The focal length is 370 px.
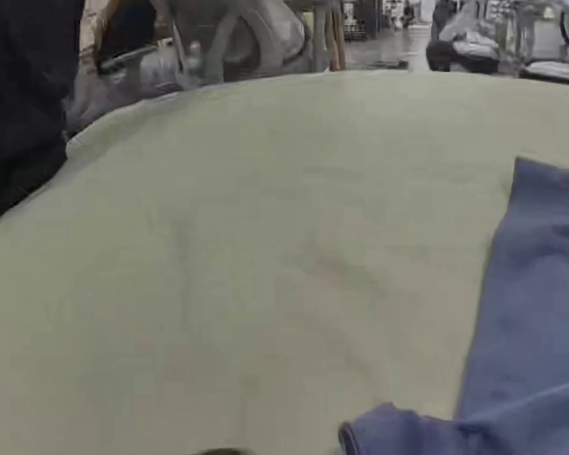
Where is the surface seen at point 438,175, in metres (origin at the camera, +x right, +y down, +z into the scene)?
(0.138, -0.051, 0.320)

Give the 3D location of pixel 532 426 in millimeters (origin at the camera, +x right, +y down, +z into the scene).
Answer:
(86, 72, 98)

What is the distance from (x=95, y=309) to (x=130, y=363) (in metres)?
0.07

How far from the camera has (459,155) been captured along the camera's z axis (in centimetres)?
35.6

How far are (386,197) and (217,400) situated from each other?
0.21 metres

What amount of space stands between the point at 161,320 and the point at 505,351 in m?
0.20

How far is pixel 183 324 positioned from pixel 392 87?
2.084ft

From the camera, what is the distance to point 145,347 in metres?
0.20

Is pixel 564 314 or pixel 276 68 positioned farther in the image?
pixel 276 68

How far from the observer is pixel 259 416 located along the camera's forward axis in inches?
5.88

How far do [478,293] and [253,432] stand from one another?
140 mm

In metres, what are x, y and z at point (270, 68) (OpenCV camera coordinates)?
(-0.072, -0.524, 1.192)

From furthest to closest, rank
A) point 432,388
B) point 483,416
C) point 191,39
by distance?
1. point 191,39
2. point 432,388
3. point 483,416

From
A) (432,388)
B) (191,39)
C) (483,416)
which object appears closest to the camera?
(483,416)

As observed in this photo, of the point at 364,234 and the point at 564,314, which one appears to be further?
the point at 364,234

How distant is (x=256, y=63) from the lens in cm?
117.9

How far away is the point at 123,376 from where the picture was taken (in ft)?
0.61

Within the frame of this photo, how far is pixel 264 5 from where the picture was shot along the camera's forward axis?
3.464ft

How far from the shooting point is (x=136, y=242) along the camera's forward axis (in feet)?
1.03

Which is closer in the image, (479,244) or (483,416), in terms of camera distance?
(483,416)

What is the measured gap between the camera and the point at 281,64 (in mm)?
1204

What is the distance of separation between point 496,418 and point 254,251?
19.0 centimetres

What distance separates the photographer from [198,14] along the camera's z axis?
109.9 cm
